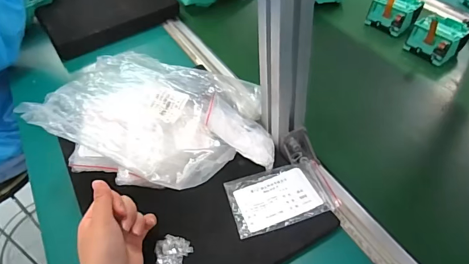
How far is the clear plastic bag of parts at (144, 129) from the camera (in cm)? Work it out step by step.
Edge pixels: (14, 111), (267, 132)
Real size ~ 33.7 cm
Apparent size = sqrt((267 - 14)**2 + (132 - 111)**2) = 254 px
Focal length ~ 370 px
Distance from the camera = focal length * real size / apparent size = 370 * 33.7 / 254 = 49.1 cm
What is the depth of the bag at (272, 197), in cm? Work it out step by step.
Edge pixels: (231, 213), (321, 185)
Real size ~ 11.1 cm
Apparent size = sqrt((321 - 231)**2 + (213 - 185)**2) = 94 px
Distance from the camera = focal length * real size / apparent size = 370 * 11.1 / 94 = 43.7 cm
